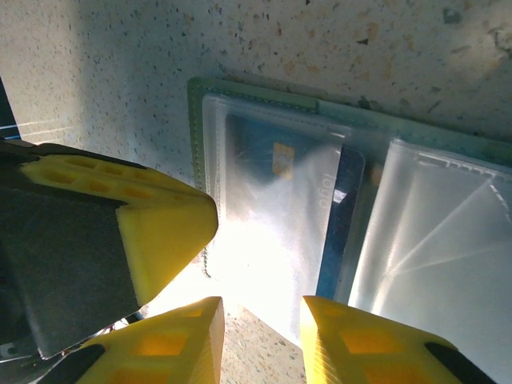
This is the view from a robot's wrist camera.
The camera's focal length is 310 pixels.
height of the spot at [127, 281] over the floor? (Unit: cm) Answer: Around 5.6 cm
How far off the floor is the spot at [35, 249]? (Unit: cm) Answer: Around 7.4 cm
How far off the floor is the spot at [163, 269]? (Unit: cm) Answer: Around 4.5 cm
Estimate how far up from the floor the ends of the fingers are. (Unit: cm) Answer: Around 3.2 cm
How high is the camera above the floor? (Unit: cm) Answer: Around 8.3 cm
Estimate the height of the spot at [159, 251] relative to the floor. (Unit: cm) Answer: Around 4.5 cm
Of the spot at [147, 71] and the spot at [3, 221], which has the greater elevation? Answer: The spot at [3, 221]
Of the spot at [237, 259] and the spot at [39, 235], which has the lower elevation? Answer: The spot at [237, 259]
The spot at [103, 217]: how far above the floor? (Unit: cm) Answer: Around 5.8 cm
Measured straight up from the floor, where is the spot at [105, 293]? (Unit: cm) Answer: Around 6.2 cm
